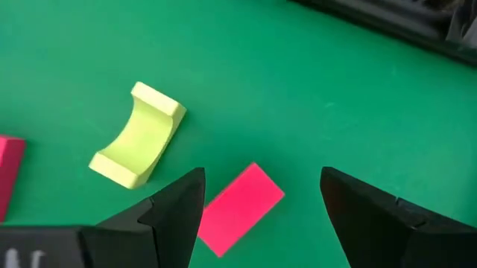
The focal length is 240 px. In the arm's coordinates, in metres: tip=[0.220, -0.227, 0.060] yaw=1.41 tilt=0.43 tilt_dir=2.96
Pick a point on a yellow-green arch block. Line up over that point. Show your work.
Yellow-green arch block: at (139, 135)
Going straight down, the gripper lands at: (254, 168)
Error right in the picture ≈ -0.074 m
Error up in the picture ≈ 0.020 m
Picture right, in the arm's axes = (cos(yaw), sin(yaw)) = (cos(1.41), sin(1.41)) = (0.160, 0.987)
Picture up, in the arm's axes = (-sin(yaw), cos(yaw)) = (-0.987, 0.160)
Move = error right * picture right + error up * picture up = -0.074 * (0.160, 0.987) + 0.020 * (-0.987, 0.160) = (-0.032, -0.070) m
Target = tip + move = (0.220, -0.227) + (-0.032, -0.070) = (0.188, -0.297) m
Length of the move = sqrt((-0.032)^2 + (-0.070)^2) = 0.077 m
Lined up before the move (within 0.02 m)? 0.077 >= 0.02, so no
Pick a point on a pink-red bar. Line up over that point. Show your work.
Pink-red bar: at (240, 208)
Going straight down, the gripper lands at: (254, 168)
Error right in the picture ≈ -0.008 m
Error up in the picture ≈ -0.026 m
Picture right, in the arm's axes = (cos(yaw), sin(yaw)) = (cos(1.41), sin(1.41)) = (0.160, 0.987)
Picture up, in the arm's axes = (-sin(yaw), cos(yaw)) = (-0.987, 0.160)
Move = error right * picture right + error up * picture up = -0.008 * (0.160, 0.987) + (-0.026) * (-0.987, 0.160) = (0.024, -0.012) m
Target = tip + move = (0.220, -0.227) + (0.024, -0.012) = (0.244, -0.239) m
Length of the move = sqrt(0.024^2 + (-0.012)^2) = 0.027 m
Lined up before the move (within 0.02 m)? 0.027 >= 0.02, so no
